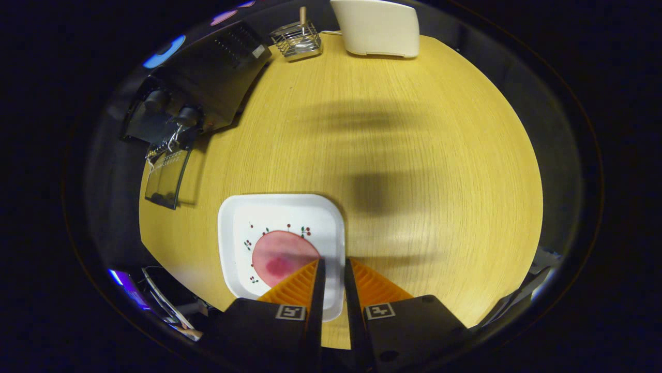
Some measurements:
What depth would a depth sensor at the camera report for the plate at x=282, y=213?
a: 170 millimetres
b: 112 millimetres
Answer: a: 170 millimetres
From the camera, how far is the surface at x=220, y=262?
a: 194 millimetres
b: 62 millimetres
c: 343 millimetres
d: 110 millimetres
Answer: a: 194 millimetres
Can you estimate how far the surface at x=438, y=234 is from the plate at x=282, y=213?
a: 156 millimetres
b: 27 millimetres
c: 49 millimetres
d: 87 millimetres
Answer: a: 156 millimetres
Estimate the camera's range to the surface at x=425, y=206.
a: 138 millimetres
b: 267 millimetres
Answer: a: 138 millimetres
Compared with the surface at x=438, y=234, is the surface at x=352, y=85 farther from the camera?
a: No
b: Yes
Answer: b: Yes
depth of the surface at x=246, y=173
a: 197 millimetres
b: 280 millimetres
Answer: a: 197 millimetres
Depth of the surface at x=338, y=155 from the viewer?
a: 1197 millimetres
b: 167 millimetres
c: 322 millimetres
d: 621 millimetres
Answer: b: 167 millimetres
